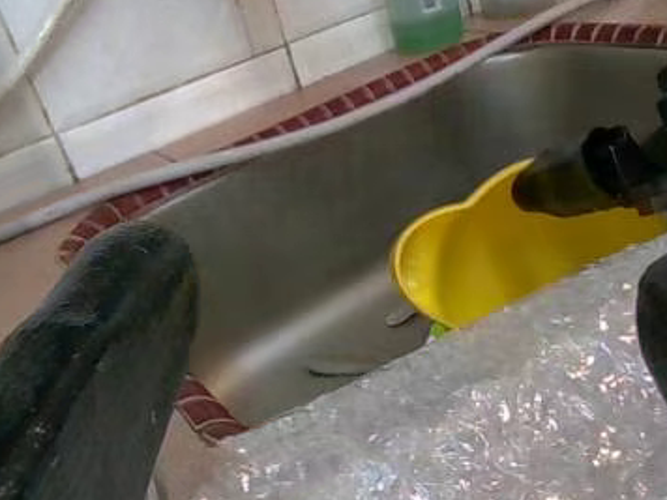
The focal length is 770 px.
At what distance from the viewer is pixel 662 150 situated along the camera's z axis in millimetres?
259

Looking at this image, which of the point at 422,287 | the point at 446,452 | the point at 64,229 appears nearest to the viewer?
the point at 446,452

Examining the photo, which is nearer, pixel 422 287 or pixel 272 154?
pixel 422 287

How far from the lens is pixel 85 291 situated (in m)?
0.082

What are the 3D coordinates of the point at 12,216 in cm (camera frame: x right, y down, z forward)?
(-21.5, -2.3, 51.4)

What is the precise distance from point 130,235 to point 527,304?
123 mm

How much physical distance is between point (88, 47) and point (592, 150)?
1.275 feet

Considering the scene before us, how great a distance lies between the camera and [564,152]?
291mm

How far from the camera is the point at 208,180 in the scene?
511mm

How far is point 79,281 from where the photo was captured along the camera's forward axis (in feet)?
0.279

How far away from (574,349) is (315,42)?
50.0cm

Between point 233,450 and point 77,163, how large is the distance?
16.80 inches

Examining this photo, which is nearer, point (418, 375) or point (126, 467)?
point (126, 467)

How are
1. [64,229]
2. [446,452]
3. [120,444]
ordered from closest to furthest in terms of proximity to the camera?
[120,444]
[446,452]
[64,229]

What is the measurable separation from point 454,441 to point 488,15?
57.8cm

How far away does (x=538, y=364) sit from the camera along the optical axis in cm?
17.5

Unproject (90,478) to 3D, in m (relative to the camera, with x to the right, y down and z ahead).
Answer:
(-0.023, 0.021, 0.071)

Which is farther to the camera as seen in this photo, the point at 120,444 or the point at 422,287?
the point at 422,287

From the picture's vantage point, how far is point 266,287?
0.546 meters

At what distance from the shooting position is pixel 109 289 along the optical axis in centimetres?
8.4

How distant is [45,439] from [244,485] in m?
0.103

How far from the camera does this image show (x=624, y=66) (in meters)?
0.545

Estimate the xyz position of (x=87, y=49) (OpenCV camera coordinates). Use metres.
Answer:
(-0.173, -0.141, 0.537)
